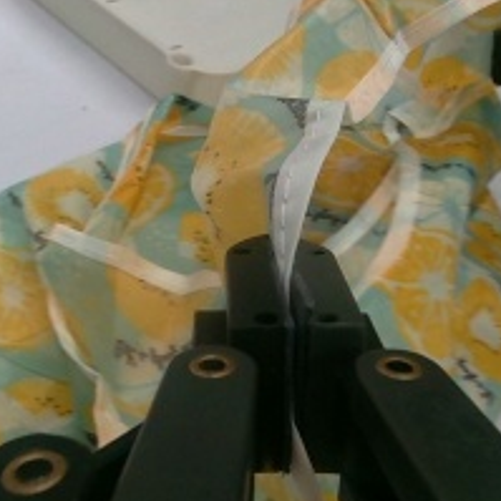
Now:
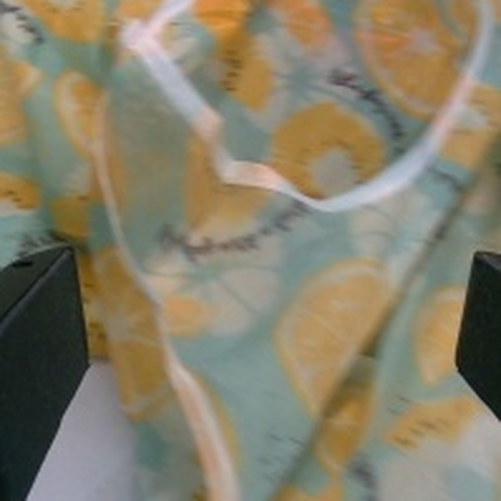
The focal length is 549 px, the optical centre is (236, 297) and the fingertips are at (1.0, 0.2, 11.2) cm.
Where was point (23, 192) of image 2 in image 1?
[60, 396]
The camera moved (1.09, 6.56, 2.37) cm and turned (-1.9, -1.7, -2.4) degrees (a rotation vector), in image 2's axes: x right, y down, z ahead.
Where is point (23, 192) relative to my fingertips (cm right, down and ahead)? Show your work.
Same point in image 1: (60, 396)
Lens distortion: small
Corrected for the turn = (60, 396) rotated by (1.9, 1.7, 2.4) degrees = (75, 370)
Parallax in y = 370 - 192 = 178 px
Pixels from centre = 370 - 297 = 73 px
Depth = (focal length × move down - pixels from centre × move ahead) / parallax = (549 × 6.56 - 73 × 2.37) / 178 = (3601.44 - 173.01) / 178 = 3428.43 / 178 = 19.3 cm
Right of the camera = (x - centre x) × depth / focal length = (23 - 236) × 19.3 / 549 = -7.5 cm
Down from the camera = (y - centre y) × depth / focal length = (192 - 297) × 19.3 / 549 = -3.7 cm
From the fingertips = (right, down, depth) - fingertips = (-7.5, -3.7, 19.3) - (1.0, 0.2, 11.2) = (-8.5, -3.9, 8.1) cm
Between the fingers? no
